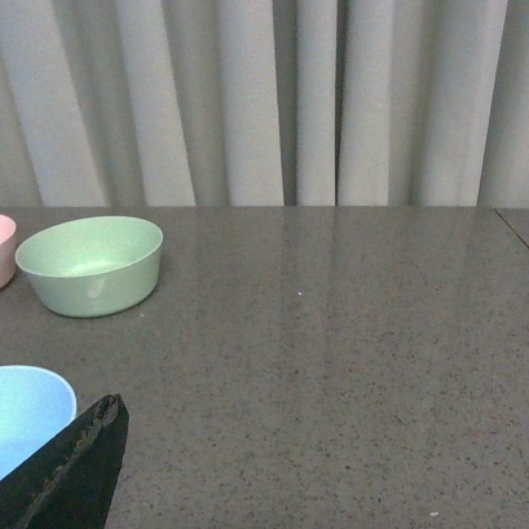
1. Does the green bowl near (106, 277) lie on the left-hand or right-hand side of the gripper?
Left.
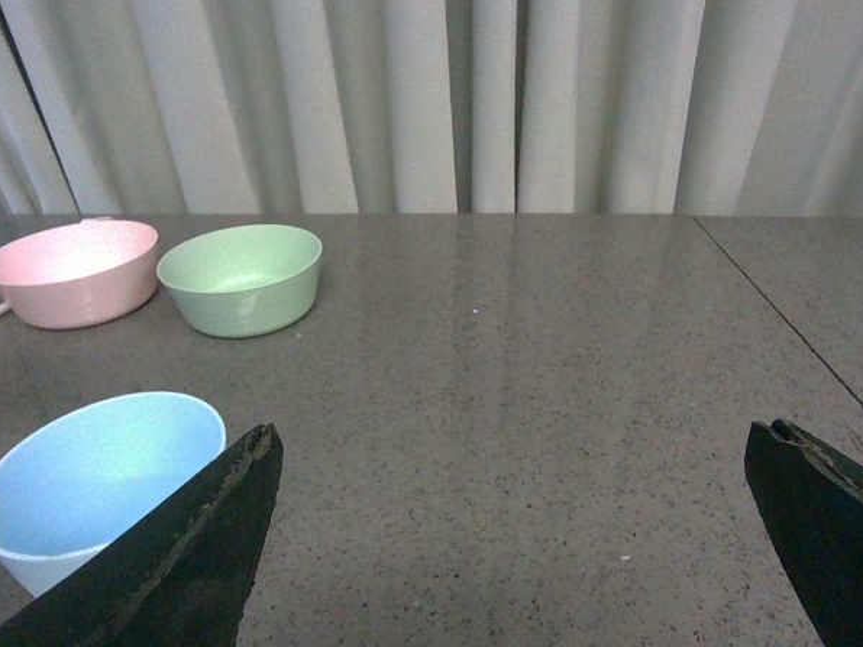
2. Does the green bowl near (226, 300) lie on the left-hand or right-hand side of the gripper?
Left.
